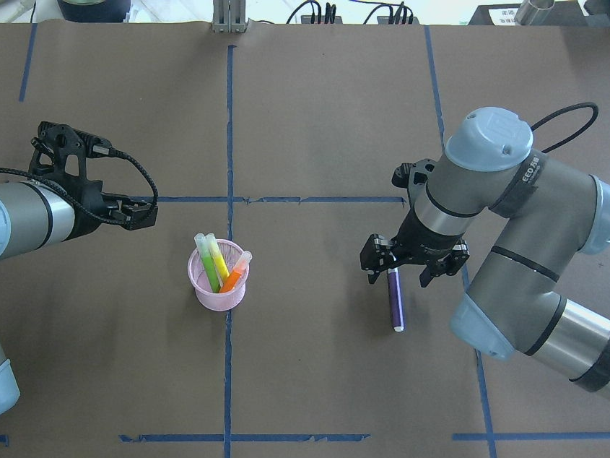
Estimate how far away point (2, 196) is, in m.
0.483
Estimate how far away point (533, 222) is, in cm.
54.1
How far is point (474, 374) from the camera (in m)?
0.793
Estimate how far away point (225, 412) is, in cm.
76.9
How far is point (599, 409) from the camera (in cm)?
78.0
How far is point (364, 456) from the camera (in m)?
0.751
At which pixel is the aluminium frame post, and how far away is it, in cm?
(229, 16), 99.4 cm
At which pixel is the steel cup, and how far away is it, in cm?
(530, 12), 107.4 cm
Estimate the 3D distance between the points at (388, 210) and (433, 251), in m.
0.229
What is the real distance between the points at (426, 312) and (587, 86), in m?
0.586
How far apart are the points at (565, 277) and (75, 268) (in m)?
0.828
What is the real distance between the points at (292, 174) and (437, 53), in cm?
41.2
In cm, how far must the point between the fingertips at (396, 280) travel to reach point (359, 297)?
6.5
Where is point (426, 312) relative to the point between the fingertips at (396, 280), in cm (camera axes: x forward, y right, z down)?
1.5, 5.3, 5.3
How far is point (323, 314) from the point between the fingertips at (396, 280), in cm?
13.0
